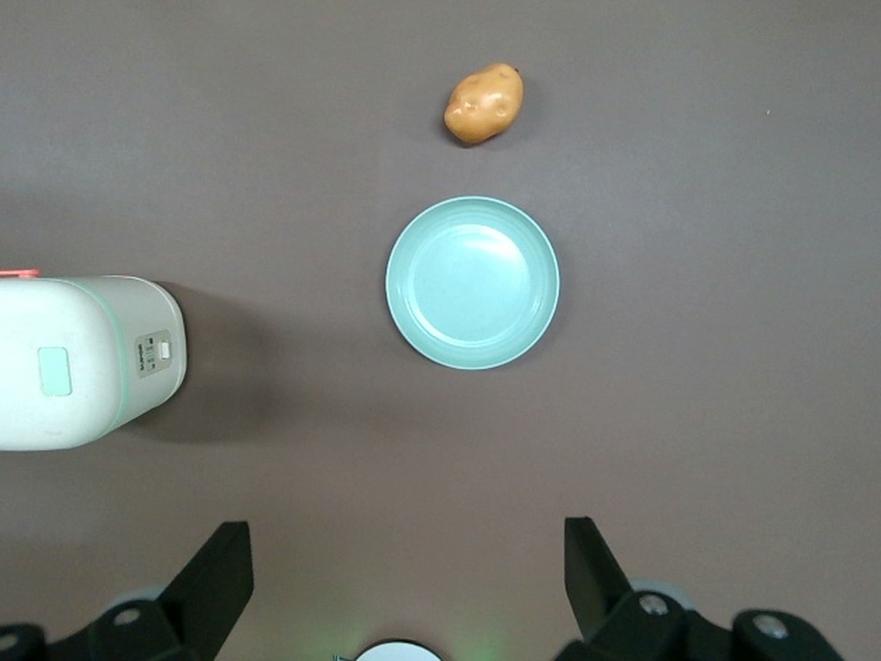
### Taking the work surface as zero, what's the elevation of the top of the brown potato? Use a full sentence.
The top of the brown potato is 5.4 centimetres above the work surface.

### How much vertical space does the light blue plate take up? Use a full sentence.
The light blue plate stands 1.9 centimetres high.

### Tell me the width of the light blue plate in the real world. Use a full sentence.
The breadth of the light blue plate is about 19.7 centimetres.

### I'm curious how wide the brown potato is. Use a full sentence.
The real-world width of the brown potato is close to 8.9 centimetres.

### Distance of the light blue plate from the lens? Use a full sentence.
The light blue plate has a depth from the camera of 62.2 centimetres.

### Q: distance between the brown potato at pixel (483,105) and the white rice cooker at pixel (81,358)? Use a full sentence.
A straight line from the brown potato at pixel (483,105) to the white rice cooker at pixel (81,358) would be 45.7 centimetres long.

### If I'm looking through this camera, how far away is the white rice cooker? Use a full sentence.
From the lens, the white rice cooker is about 47.4 centimetres away.

